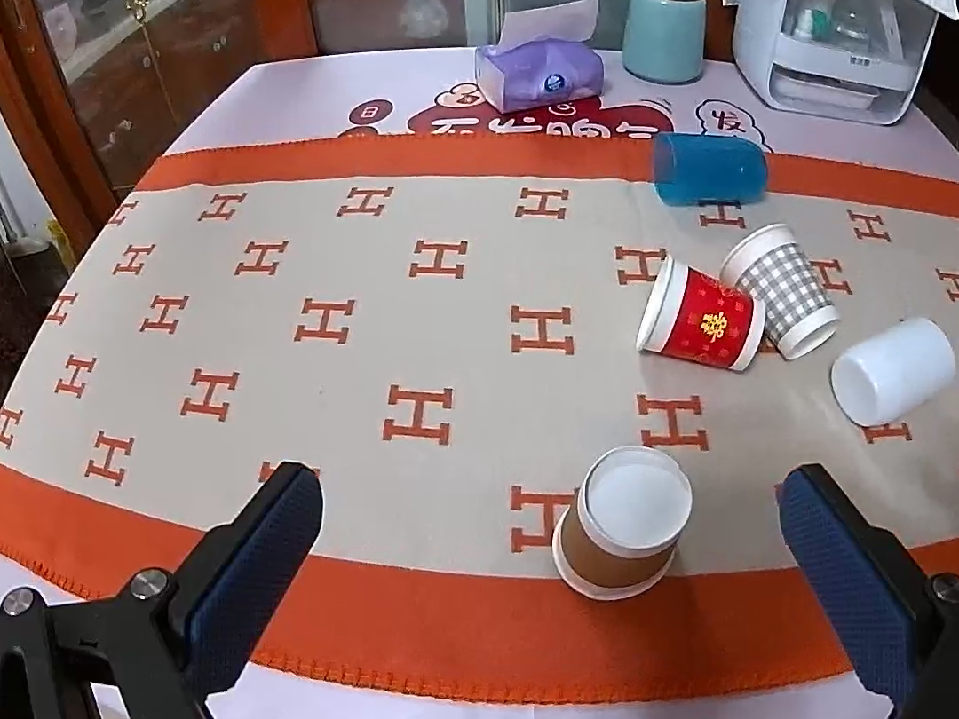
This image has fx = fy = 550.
Suppose a light puff of air blows the purple tissue pack slightly toward the camera's right. Do the purple tissue pack and the blue cup @ (709, 170) end up closer together or further apart? -> Closer together.
In a pixel editor, which arrow, left or right, would you hold to drag a marker placed on the white cup @ (894, 372) over to the red cup @ (699, 321)? -> Left.
Would sliding the white cup @ (894, 372) rightward in the image start closing the horizontal gap to the light blue canister? -> No.
Reading the image from right to left, which do you come to first, the purple tissue pack or the red cup @ (699, 321)? -> The red cup.
Of the two upright gridlines in a rule-of-thirds overlay, which one, left or right, is more distant from the blue cup @ (709, 170)? -> Left.
